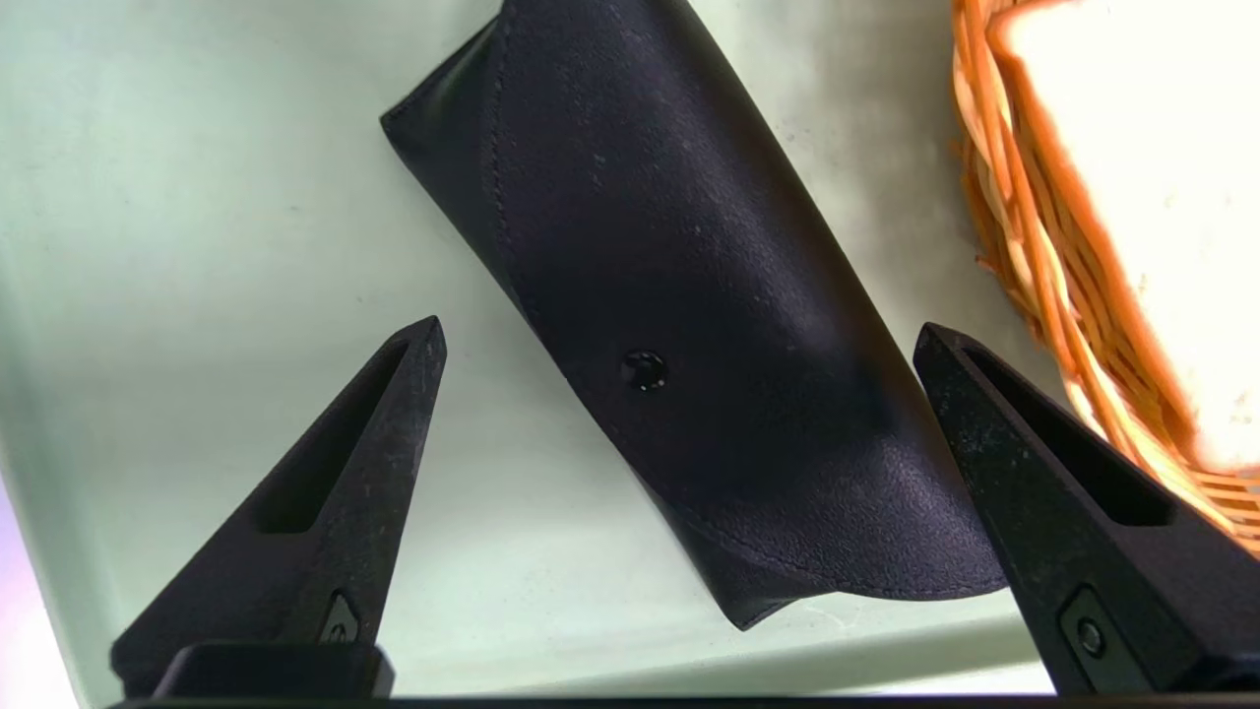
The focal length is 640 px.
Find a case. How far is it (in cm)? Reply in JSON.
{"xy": [688, 325], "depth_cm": 13.4}
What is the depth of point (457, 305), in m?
0.168
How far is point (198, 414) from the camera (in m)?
0.172
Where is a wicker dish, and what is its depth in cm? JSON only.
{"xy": [1035, 246], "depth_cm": 11.5}
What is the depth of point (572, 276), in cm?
13.4
